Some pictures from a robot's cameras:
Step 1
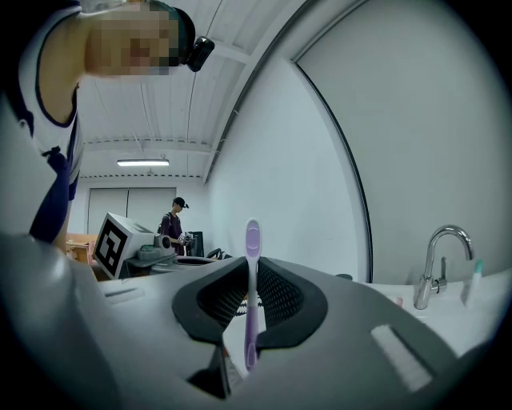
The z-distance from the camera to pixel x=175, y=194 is 3.72 meters.
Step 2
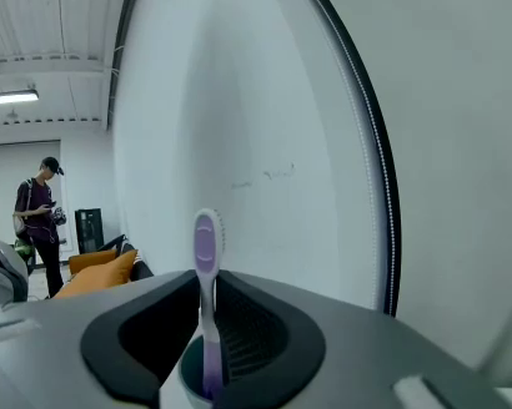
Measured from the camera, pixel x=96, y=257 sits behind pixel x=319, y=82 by 1.31 meters.
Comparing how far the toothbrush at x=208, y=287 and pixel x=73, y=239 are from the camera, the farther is pixel x=73, y=239.
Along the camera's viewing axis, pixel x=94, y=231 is 2.36 meters out.
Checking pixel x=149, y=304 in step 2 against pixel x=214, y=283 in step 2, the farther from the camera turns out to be pixel x=214, y=283 in step 2.
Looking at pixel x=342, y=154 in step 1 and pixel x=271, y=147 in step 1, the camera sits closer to pixel x=342, y=154 in step 1.
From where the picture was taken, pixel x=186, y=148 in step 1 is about 2.23 meters away.
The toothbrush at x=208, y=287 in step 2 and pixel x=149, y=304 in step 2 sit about 0.04 meters from each other.
